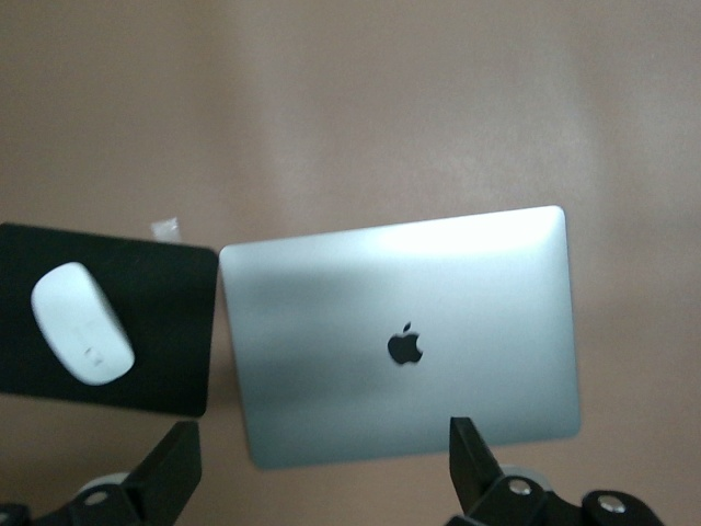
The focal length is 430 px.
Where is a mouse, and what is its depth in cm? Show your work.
Position in the image: (82, 322)
Edges: (49, 272), (111, 382)
Apparent size = sqrt((111 - 49)**2 + (382 - 272)**2) = 126 px
Actual size ~ 11.2 cm
Depth = focal length * actual size / apparent size = 430 * 11.2 / 126 = 38.2 cm
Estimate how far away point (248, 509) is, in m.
0.405
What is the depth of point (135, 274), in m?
0.384
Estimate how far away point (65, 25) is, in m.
0.368
